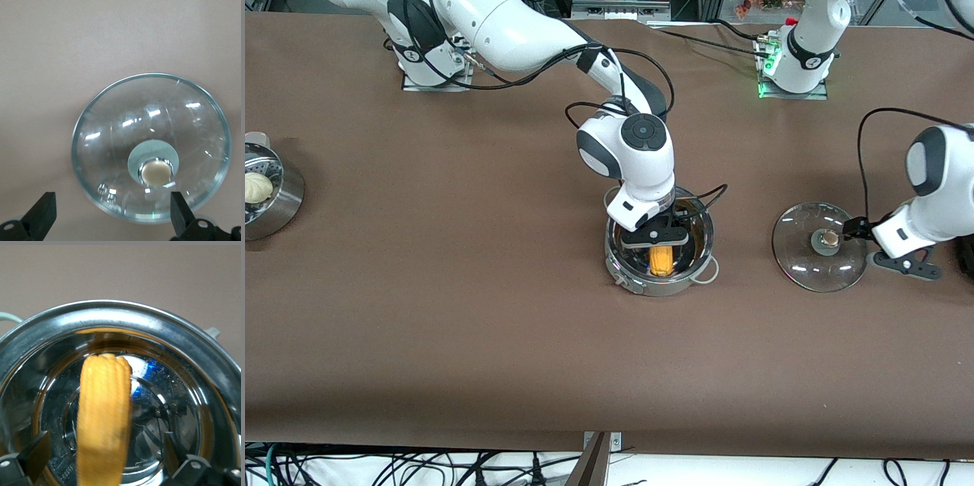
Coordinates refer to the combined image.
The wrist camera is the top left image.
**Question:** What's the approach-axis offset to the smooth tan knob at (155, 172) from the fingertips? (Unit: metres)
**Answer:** 0.074 m.

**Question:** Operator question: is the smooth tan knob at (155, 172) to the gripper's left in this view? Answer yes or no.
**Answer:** No.

